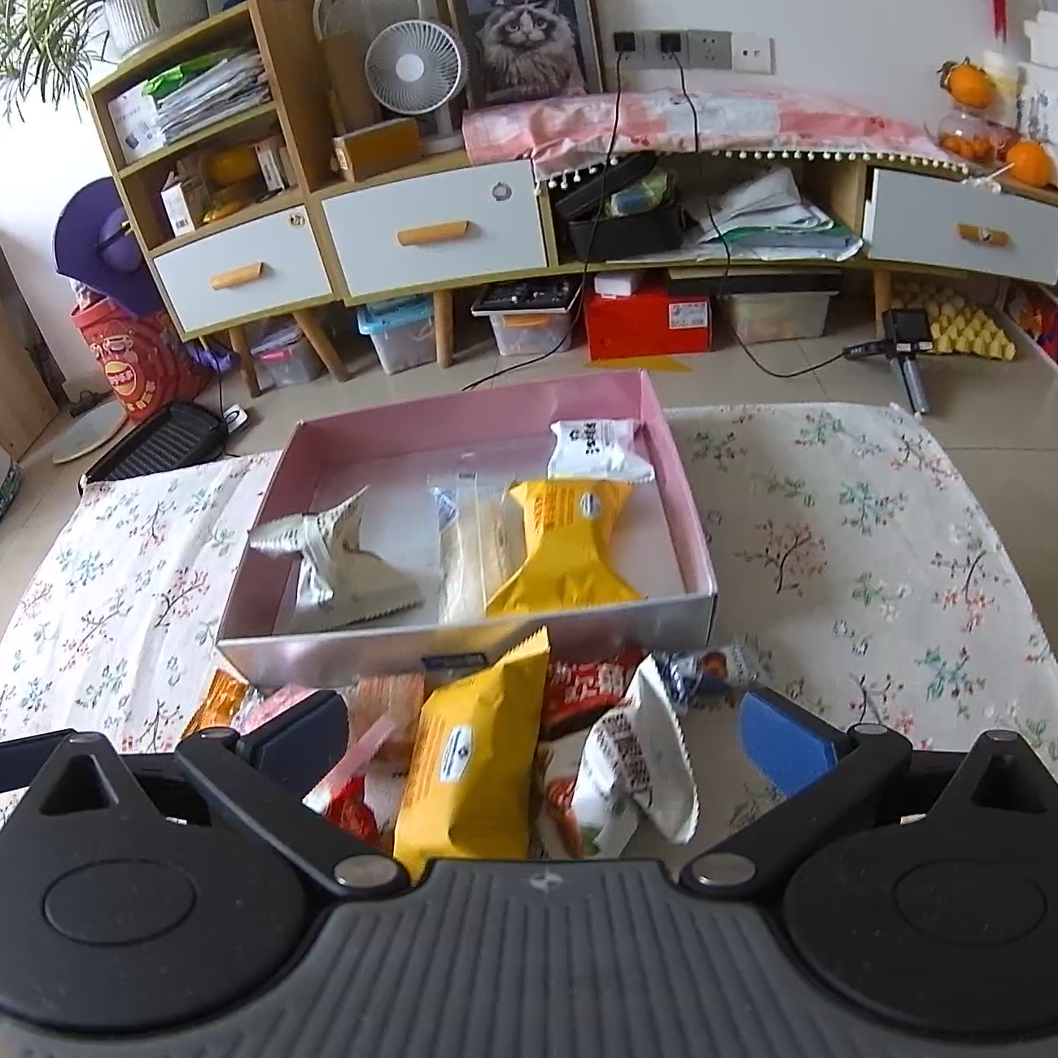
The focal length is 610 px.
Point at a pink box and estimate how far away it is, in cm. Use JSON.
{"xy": [387, 449], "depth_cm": 41.5}
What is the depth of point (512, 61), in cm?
83.2
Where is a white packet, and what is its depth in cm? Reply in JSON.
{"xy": [591, 446], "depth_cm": 35.8}
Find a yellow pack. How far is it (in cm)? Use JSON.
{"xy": [465, 806], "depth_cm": 19.9}
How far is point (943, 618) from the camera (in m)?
0.273
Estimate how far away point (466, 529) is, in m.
0.322
